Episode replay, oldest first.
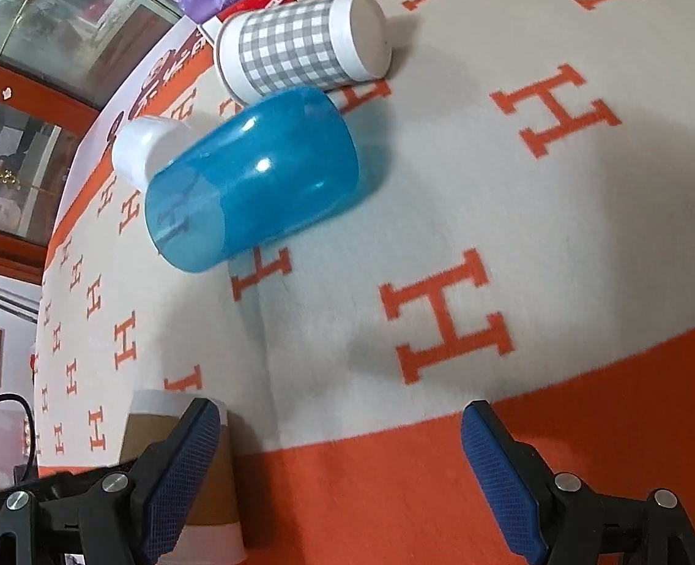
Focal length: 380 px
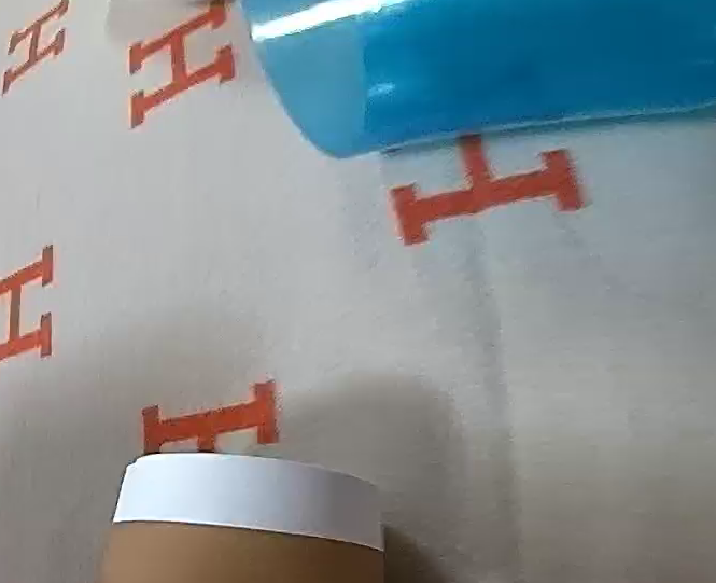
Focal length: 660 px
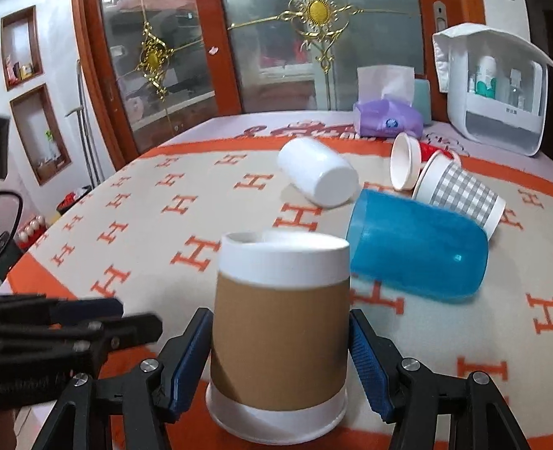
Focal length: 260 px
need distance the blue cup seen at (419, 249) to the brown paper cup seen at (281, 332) 11.8 centimetres.
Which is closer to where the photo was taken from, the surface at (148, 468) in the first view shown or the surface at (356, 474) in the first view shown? The surface at (148, 468) in the first view shown.
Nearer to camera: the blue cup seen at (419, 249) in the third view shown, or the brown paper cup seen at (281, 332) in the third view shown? The brown paper cup.
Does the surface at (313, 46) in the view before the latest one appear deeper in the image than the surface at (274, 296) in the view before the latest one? No.
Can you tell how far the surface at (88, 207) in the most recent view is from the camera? 43.2 centimetres.
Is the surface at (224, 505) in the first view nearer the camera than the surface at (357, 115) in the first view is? Yes.
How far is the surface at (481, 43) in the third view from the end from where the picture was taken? 17.0 centimetres.
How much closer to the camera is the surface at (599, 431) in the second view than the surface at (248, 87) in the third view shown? 67.6 centimetres.
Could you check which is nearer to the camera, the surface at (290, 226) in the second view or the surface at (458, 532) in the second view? The surface at (458, 532) in the second view.
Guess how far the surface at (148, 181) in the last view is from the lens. 45.3 centimetres.
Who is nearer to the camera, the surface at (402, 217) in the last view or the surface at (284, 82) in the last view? The surface at (402, 217) in the last view.
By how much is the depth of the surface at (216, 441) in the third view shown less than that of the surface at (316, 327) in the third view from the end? 7.2 centimetres.
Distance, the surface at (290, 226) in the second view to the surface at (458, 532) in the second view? 9.3 centimetres.
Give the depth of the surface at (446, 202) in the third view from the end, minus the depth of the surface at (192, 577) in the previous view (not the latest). 6.1 centimetres.
